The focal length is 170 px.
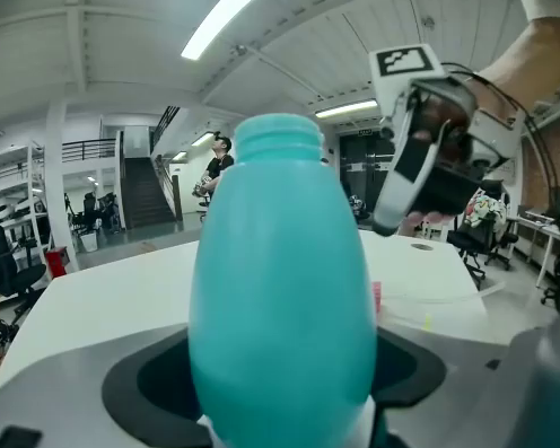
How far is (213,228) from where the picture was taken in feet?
0.286

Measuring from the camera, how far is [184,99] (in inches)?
104.46

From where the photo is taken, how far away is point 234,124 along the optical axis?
13.692 feet

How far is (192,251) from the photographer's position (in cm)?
39.7

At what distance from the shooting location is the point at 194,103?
2.795m

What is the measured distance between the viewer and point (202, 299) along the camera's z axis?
8.2 cm

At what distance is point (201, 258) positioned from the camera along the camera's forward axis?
0.088 metres

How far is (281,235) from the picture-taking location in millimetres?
79
